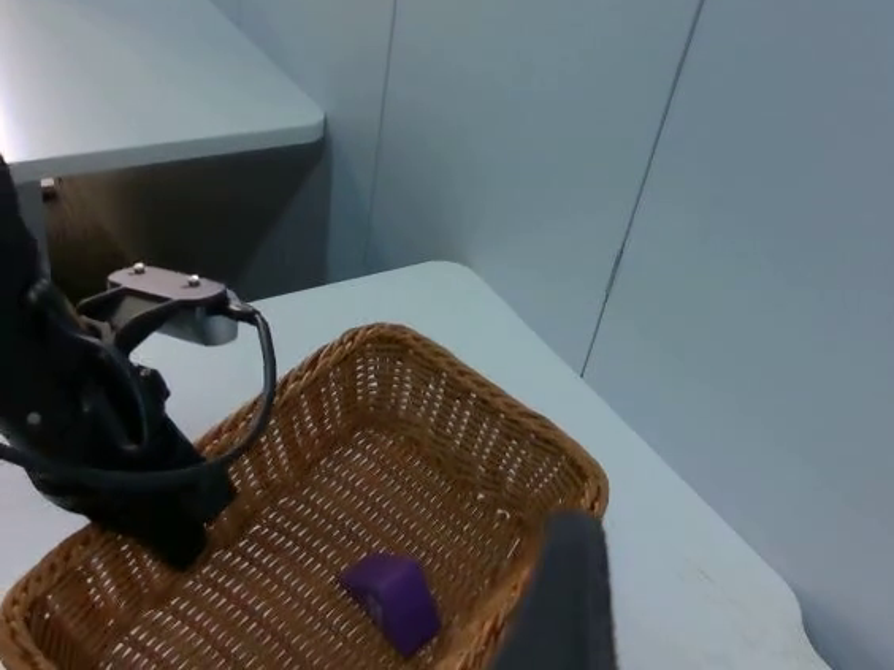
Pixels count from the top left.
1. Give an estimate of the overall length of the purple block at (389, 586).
2.6 inches
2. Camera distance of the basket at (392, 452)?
30.0 inches
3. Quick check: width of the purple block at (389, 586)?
1.7 inches
